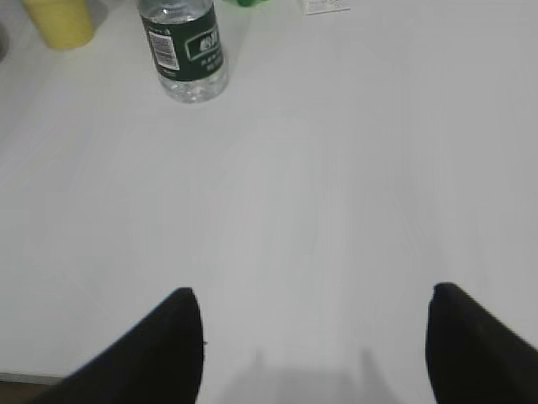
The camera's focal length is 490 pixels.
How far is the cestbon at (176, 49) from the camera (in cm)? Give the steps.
Physical size ≈ 5.4 cm
Edge pixels: (152, 54), (220, 41)
Size in the image = sqrt((220 - 152)^2 + (54 - 41)^2) = 69 px
Depth = focal length * physical size / size in the image = 490 * 5.4 / 69 = 38.3 cm
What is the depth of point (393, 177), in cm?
36.2
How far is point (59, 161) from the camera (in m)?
0.383
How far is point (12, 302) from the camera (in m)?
0.313
